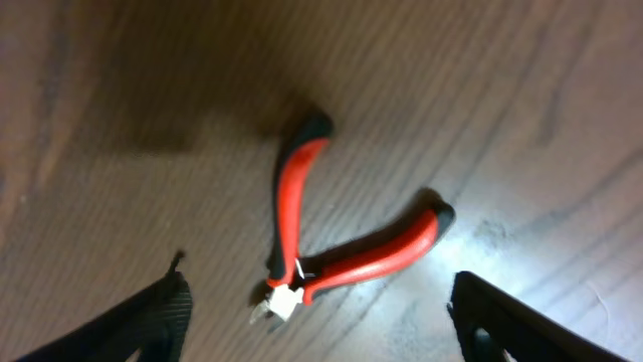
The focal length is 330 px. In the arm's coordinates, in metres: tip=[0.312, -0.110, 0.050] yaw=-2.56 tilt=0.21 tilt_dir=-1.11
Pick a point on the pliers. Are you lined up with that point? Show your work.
Pliers: at (394, 255)
Where the gripper would land: (315, 224)
Offset right in the picture: about 0.036 m
Offset up in the picture: about -0.012 m
Picture right, in the arm's axes = (cos(yaw), sin(yaw)) = (cos(-2.56), sin(-2.56)) = (-0.836, -0.549)
Picture up, in the arm's axes = (-sin(yaw), cos(yaw)) = (0.549, -0.836)
Move = offset right * picture right + offset up * picture up = 0.036 * (-0.836, -0.549) + (-0.012) * (0.549, -0.836) = (-0.037, -0.010) m
New position = tip + move = (0.312, -0.110) + (-0.037, -0.010) = (0.275, -0.120) m
Distance to move = sqrt((-0.037)^2 + (-0.010)^2) = 0.038 m
Lined up (within 0.02 m)? 0.038 >= 0.02, so no
